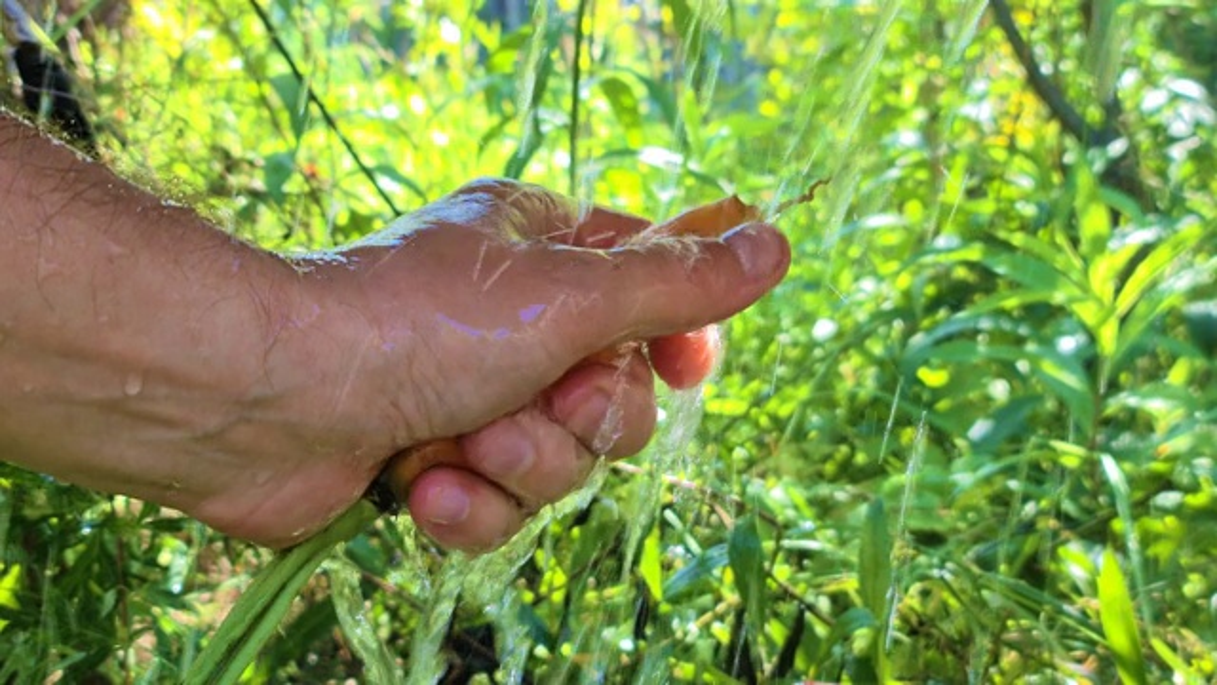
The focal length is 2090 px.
the green leaf near x=875, y=560 depth value (inches): 39
